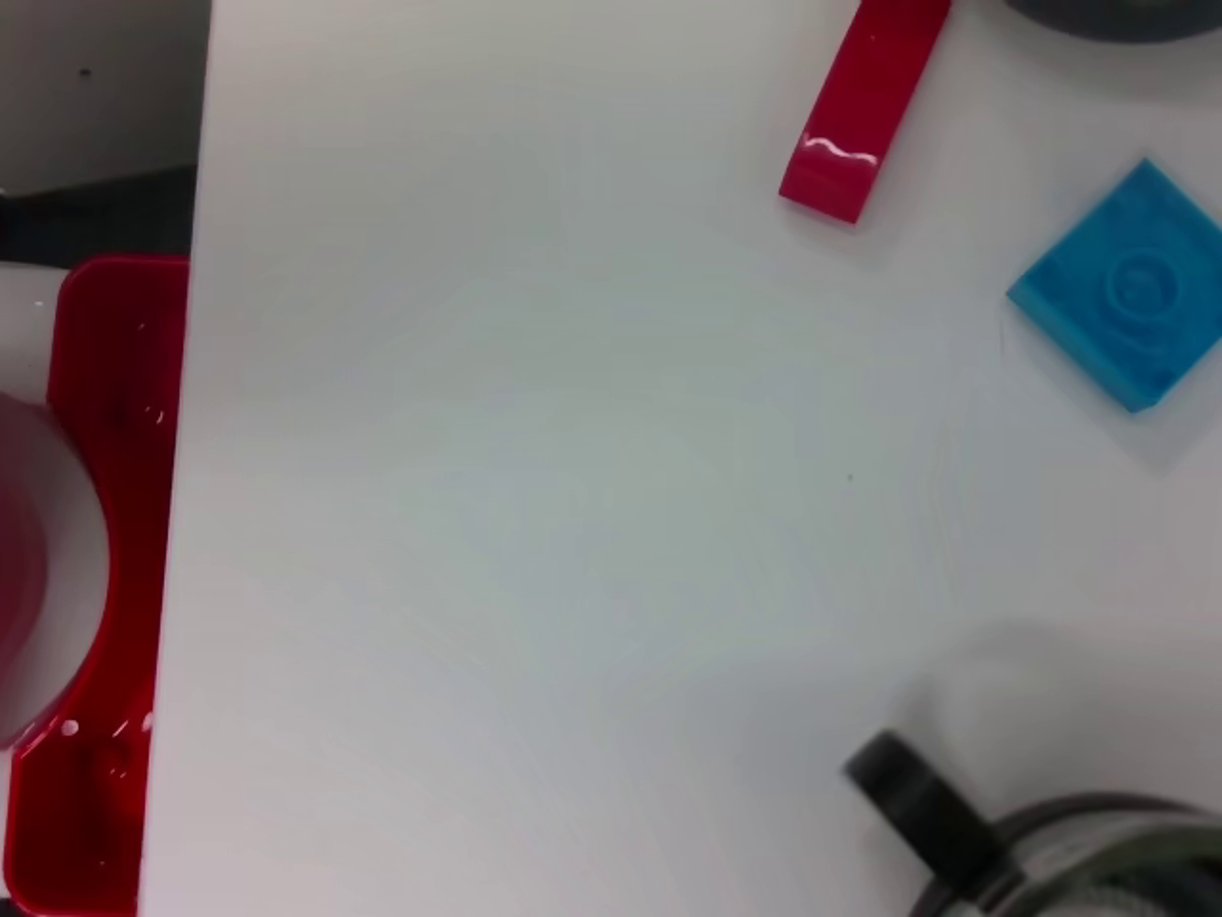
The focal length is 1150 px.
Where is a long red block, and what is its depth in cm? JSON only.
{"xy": [863, 113], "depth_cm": 21.1}
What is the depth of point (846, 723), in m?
0.208
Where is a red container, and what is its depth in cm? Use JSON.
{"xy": [144, 554], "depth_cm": 68.5}
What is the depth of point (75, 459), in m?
0.648
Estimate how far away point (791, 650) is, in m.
0.210
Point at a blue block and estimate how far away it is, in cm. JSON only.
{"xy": [1131, 285], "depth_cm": 20.7}
